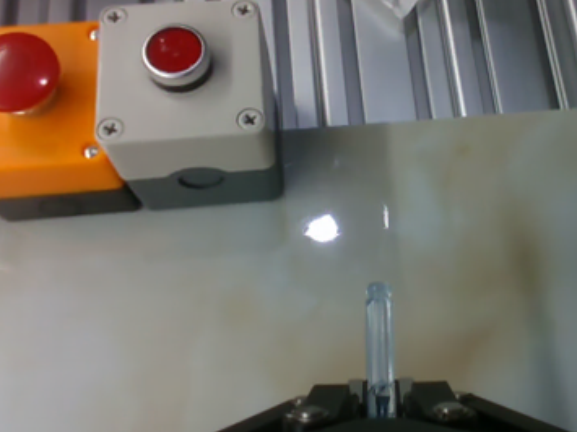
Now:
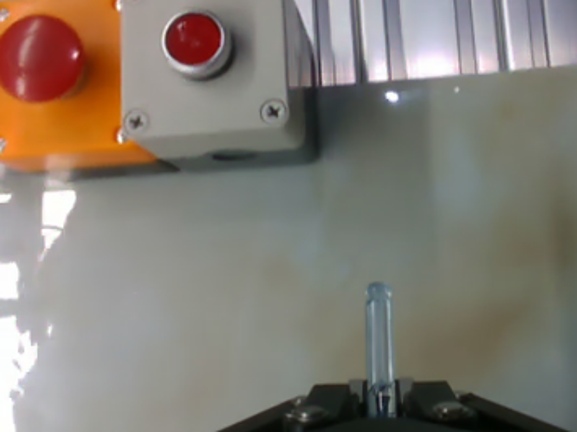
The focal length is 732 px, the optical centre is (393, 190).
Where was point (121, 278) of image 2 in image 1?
[69, 320]
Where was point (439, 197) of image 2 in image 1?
[402, 231]
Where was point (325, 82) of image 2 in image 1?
[287, 127]
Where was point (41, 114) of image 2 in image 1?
[7, 132]
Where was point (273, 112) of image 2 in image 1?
[249, 120]
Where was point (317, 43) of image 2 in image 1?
[280, 98]
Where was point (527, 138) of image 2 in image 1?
[483, 176]
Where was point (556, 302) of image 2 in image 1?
[523, 329]
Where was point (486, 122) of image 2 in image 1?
[444, 162]
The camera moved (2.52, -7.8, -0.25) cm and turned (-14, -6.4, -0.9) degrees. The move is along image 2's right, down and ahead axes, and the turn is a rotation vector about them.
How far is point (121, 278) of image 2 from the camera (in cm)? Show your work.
Same point in image 1: (69, 320)
Lens distortion: small
With the camera's turn undone = (69, 320) rotated by (14, 6.4, 0.9) degrees = (166, 134)
Shift in y = 134 - 278 = -144 px
Pixels from centre = 134 - 190 = -56 px
Depth = (focal length * move down - pixels from centre * move ahead) / shift = (732 * (-7.8) - (-56) * (-0.25)) / (-144) = (-5709.6 - 14) / (-144) = -5723.6 / (-144) = 39.7 cm
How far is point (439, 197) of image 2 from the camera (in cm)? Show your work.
Same point in image 1: (402, 231)
Lens distortion: small
With the camera's turn undone = (402, 231) rotated by (14, 6.4, 0.9) degrees = (486, 51)
Shift in y = 51 - 197 = -146 px
Pixels from centre = 51 - 190 = -139 px
Depth = (focal length * move down - pixels from centre * move ahead) / shift = (732 * (-7.8) - (-139) * (-0.25)) / (-146) = (-5709.6 - 34.75) / (-146) = -5744.35 / (-146) = 39.3 cm
